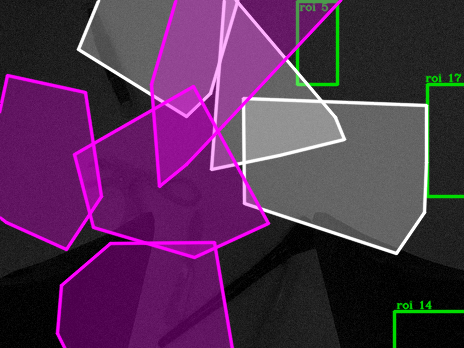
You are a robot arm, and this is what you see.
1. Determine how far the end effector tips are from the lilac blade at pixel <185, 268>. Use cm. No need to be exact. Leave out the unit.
13
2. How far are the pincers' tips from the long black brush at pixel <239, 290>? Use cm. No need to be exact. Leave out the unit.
13
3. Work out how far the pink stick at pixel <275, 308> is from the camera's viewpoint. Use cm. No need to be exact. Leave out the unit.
25
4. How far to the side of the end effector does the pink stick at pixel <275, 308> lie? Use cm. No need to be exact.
4 right
